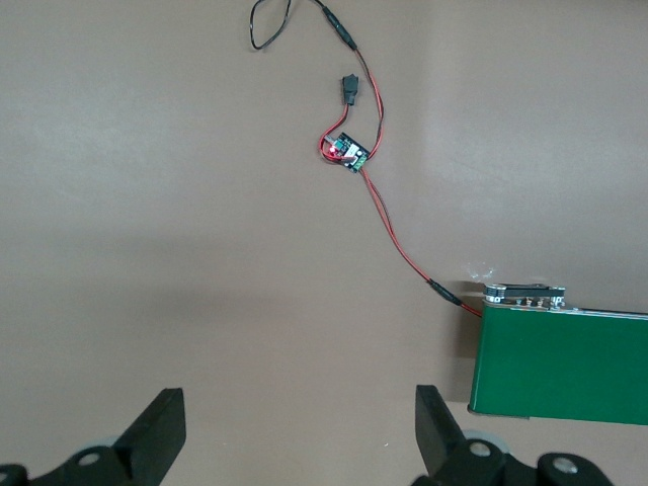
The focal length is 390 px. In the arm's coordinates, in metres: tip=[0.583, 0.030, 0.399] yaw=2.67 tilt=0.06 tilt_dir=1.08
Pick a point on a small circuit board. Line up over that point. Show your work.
Small circuit board: at (347, 149)
Where the gripper would land: (320, 250)
Gap right in the image ~ 0.040 m
Gap up in the image ~ 0.142 m
Image right, in the arm's axes = (cos(yaw), sin(yaw)) = (cos(2.67), sin(2.67)) = (-0.891, 0.454)
Image up, in the arm's axes = (-sin(yaw), cos(yaw)) = (-0.454, -0.891)
Move = gap right * image right + gap up * image up = 0.040 * (-0.891, 0.454) + 0.142 * (-0.454, -0.891) = (-0.100, -0.108) m
Target = tip + move = (0.583, 0.030) + (-0.100, -0.108) = (0.483, -0.078) m
Distance to move = sqrt((-0.100)**2 + (-0.108)**2) = 0.147 m
Lined up already (within 0.02 m)? 0.147 >= 0.02, so no
